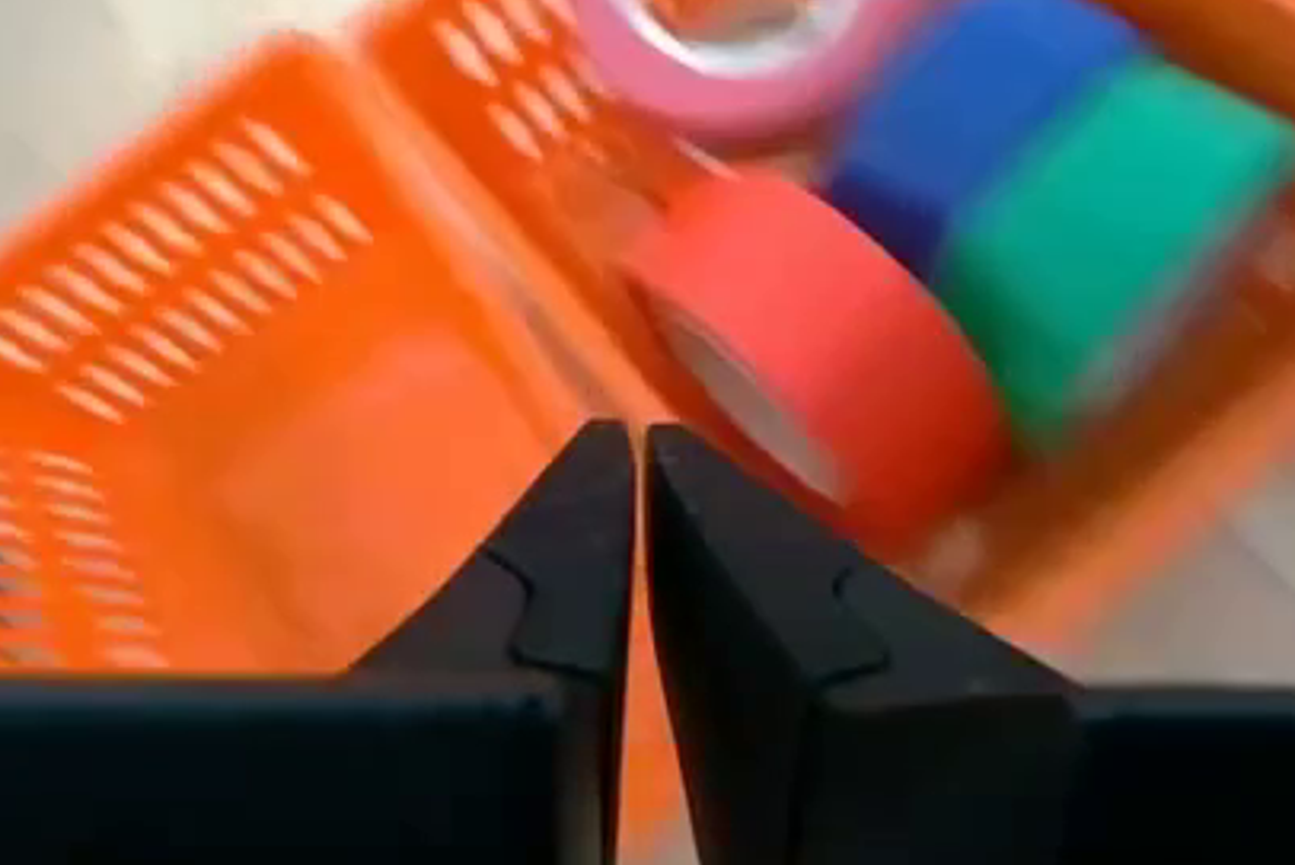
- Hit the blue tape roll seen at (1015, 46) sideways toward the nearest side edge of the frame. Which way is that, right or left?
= right
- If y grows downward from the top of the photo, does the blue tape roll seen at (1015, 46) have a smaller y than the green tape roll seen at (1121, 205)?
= yes
